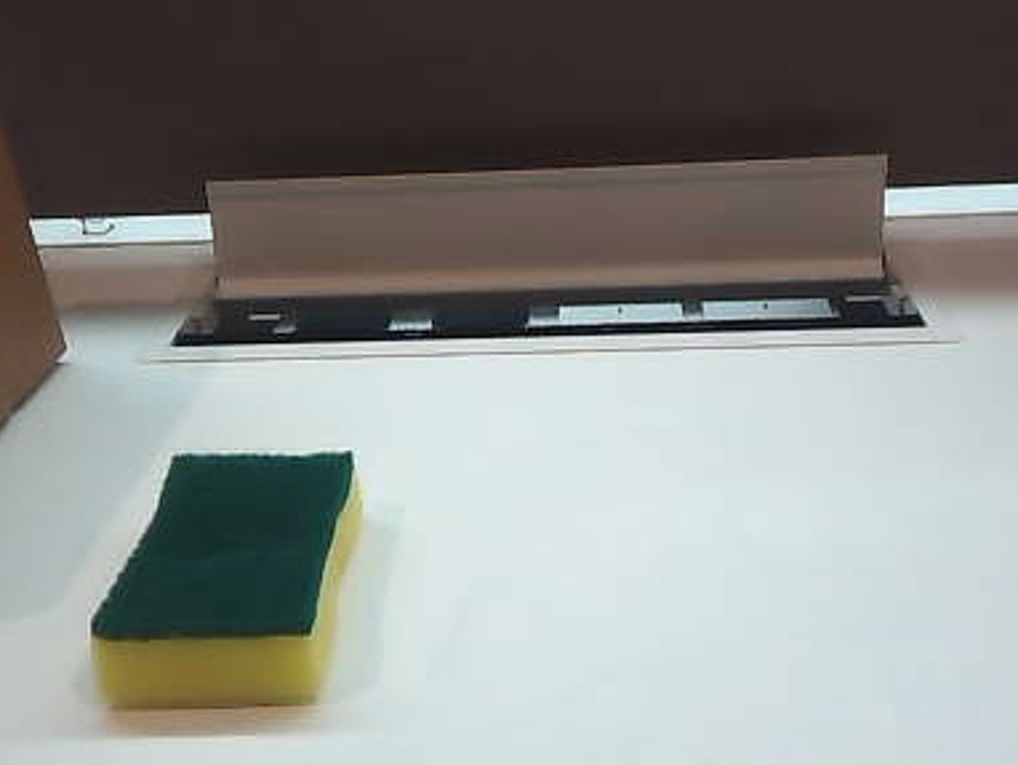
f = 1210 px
The sponge measures 7.1 centimeters across.
The range from the camera to the sponge is 37.6 centimeters.
